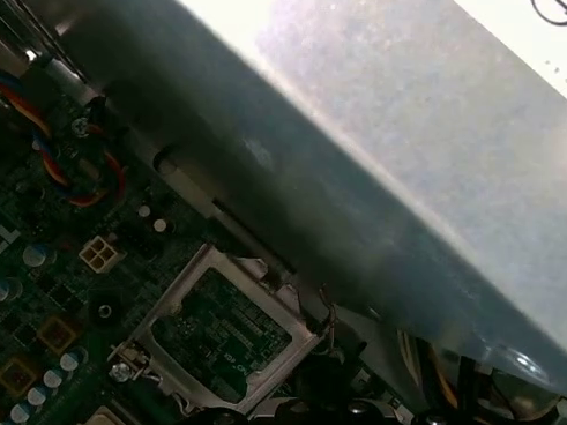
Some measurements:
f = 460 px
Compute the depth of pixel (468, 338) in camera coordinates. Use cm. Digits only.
6.4
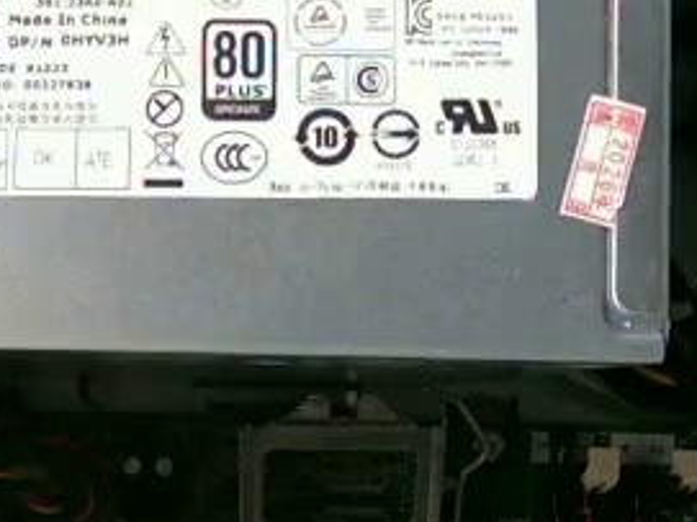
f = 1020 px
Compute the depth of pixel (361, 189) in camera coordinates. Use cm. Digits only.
12.3
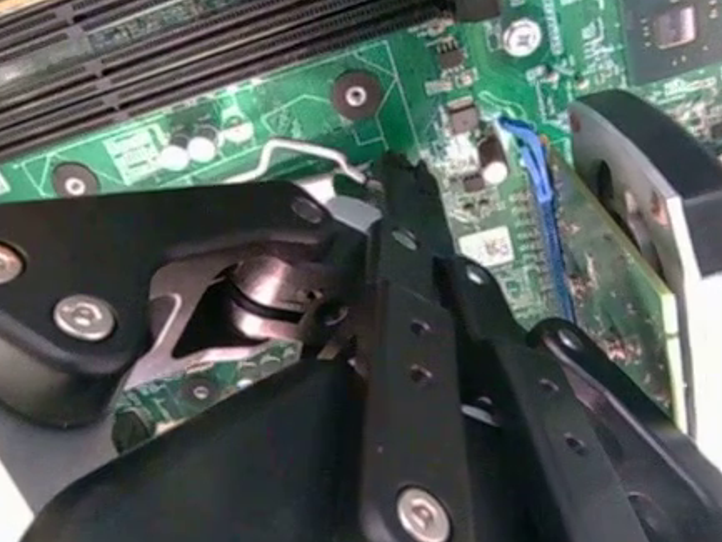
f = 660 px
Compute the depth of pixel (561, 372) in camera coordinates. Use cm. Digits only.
10.0
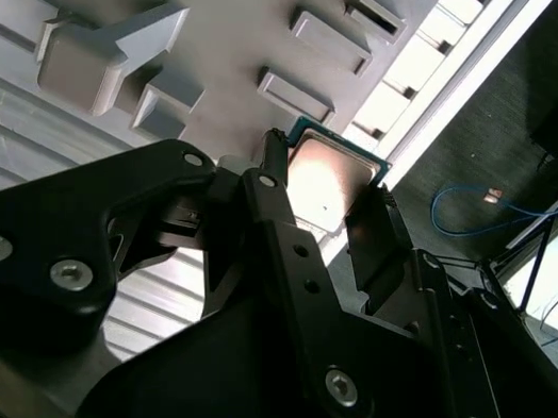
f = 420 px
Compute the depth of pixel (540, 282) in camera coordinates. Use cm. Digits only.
131.2
